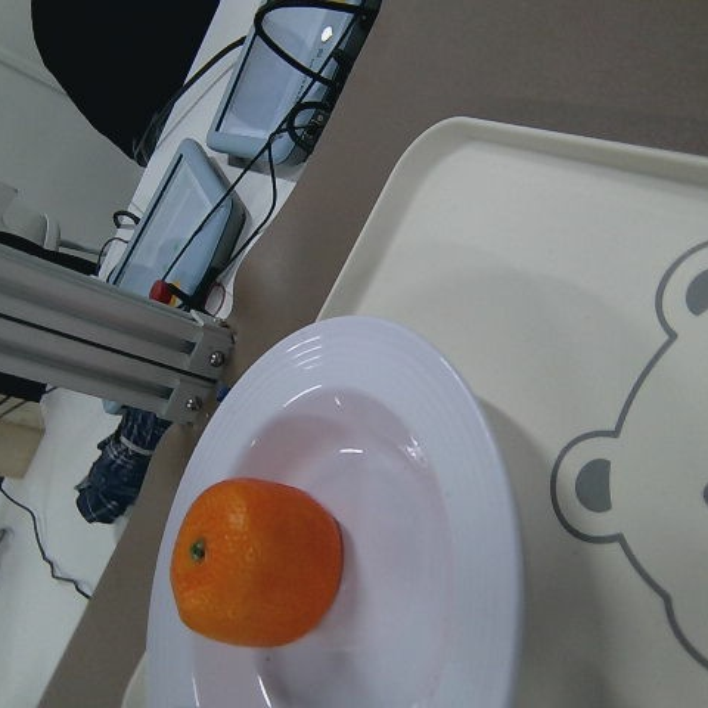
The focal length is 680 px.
For my lab report, what is the width of the orange?
1. 0.034 metres 2. 0.155 metres 3. 0.329 metres 4. 0.073 metres
=> 4.
